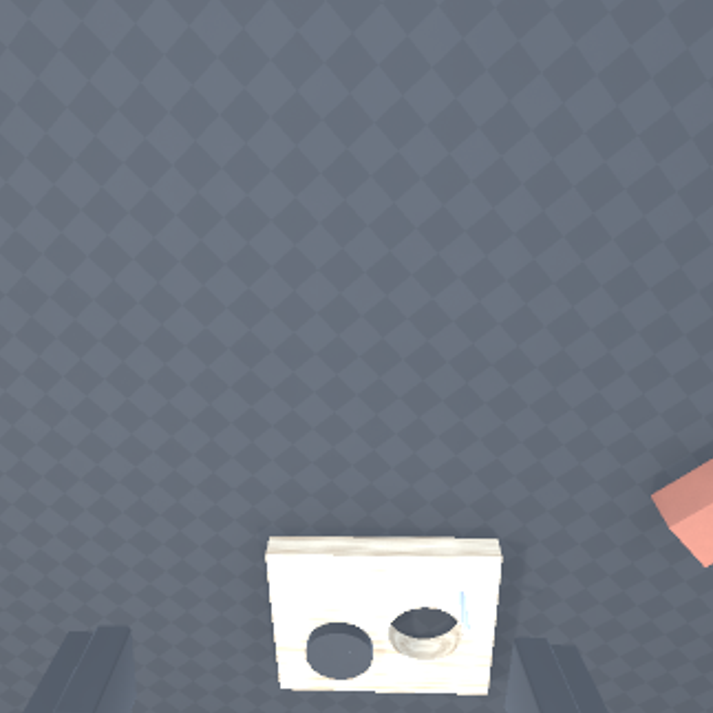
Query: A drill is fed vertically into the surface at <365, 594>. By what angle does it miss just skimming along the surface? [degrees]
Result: 90
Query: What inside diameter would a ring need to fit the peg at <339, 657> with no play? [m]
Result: 0.044
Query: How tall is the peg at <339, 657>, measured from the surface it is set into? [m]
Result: 0.009
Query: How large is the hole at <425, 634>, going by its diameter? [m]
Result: 0.049
